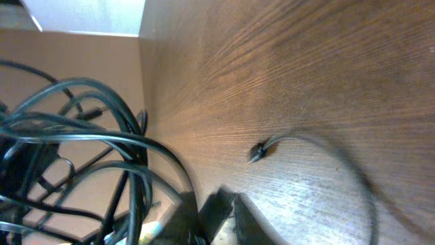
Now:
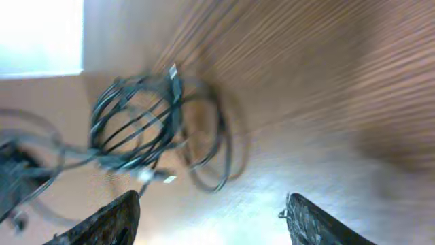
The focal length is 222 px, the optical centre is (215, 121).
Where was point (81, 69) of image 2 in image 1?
[138, 35]
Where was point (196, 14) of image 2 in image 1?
out of view
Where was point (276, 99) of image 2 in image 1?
[401, 97]
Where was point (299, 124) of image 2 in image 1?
[431, 130]
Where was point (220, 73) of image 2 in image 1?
[321, 57]
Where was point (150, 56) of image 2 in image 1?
[226, 28]
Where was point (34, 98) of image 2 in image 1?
[95, 55]
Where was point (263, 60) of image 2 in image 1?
[394, 48]
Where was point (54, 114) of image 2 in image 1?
[110, 73]
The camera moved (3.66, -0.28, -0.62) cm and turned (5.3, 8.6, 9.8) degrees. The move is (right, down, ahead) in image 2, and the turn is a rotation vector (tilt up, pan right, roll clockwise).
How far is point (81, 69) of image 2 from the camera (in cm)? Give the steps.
Same point in image 1: (138, 35)
Lens distortion: small
Corrected for the turn = (138, 35) rotated by (-5.3, -8.6, -9.8) degrees = (89, 70)
Parallax in x = 89 - 81 = 8 px, too small to triangulate
Estimated depth: about 92.5 cm
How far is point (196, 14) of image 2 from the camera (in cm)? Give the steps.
Same point in image 1: out of view, so can't triangulate
Estimated depth: about 17.6 cm
